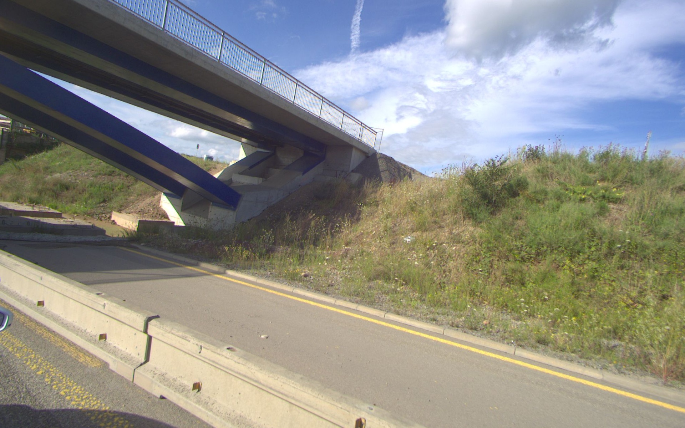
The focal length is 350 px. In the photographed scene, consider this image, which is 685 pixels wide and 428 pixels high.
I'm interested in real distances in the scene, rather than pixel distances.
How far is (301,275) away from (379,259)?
2503 mm

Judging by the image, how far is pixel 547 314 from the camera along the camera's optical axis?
634cm

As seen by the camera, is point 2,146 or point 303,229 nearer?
point 303,229

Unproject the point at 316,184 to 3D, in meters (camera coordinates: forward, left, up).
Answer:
(23.54, 1.82, 2.50)

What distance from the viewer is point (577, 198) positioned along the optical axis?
10427 millimetres

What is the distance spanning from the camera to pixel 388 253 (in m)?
10.1

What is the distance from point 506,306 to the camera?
7.48 metres

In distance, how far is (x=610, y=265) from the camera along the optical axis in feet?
27.0

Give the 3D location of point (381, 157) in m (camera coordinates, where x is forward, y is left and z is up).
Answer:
(26.53, -2.83, 4.79)

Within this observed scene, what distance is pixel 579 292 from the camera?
306 inches

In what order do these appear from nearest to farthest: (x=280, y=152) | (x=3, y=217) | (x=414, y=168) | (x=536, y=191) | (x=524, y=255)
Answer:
(x=524, y=255) → (x=536, y=191) → (x=3, y=217) → (x=280, y=152) → (x=414, y=168)

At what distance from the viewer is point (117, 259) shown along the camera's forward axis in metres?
7.99

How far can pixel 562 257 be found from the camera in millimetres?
8736

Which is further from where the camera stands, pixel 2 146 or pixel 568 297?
pixel 2 146

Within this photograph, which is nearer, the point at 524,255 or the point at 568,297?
the point at 568,297

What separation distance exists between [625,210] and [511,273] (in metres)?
4.28

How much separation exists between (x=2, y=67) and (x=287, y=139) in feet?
47.0

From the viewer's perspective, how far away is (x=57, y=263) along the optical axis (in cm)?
684

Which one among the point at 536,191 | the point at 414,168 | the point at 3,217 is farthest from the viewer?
the point at 414,168

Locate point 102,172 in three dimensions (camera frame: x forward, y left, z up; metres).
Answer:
(28.03, 19.25, 3.94)

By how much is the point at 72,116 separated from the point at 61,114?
16.7 inches

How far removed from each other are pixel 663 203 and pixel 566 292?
4.93 meters

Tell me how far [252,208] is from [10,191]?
1474 cm
